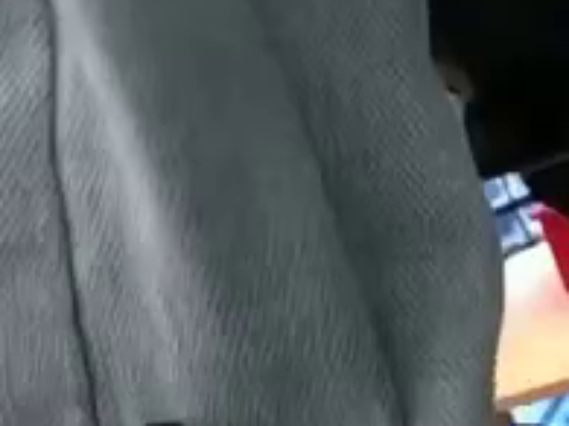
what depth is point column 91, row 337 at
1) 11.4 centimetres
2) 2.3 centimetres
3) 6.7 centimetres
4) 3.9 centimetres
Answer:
1
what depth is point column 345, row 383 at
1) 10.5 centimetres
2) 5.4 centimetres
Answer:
1
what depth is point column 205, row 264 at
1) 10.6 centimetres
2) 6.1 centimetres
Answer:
1
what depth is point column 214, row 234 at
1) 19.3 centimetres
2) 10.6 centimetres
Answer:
2
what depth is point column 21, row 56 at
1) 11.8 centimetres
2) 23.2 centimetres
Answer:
1
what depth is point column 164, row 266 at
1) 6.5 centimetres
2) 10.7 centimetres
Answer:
2
